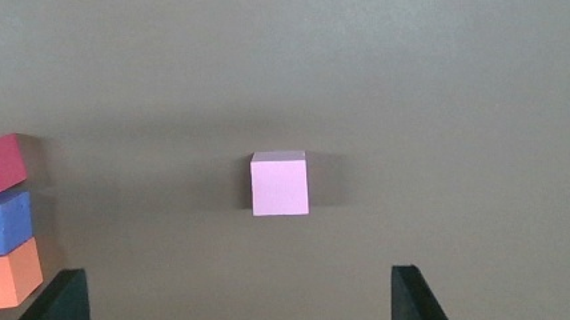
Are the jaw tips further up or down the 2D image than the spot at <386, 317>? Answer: up
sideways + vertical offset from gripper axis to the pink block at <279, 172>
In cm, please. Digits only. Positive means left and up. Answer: [-1.9, -7.7]
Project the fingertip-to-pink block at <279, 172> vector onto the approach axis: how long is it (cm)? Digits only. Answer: 38.4
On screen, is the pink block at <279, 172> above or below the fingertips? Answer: above
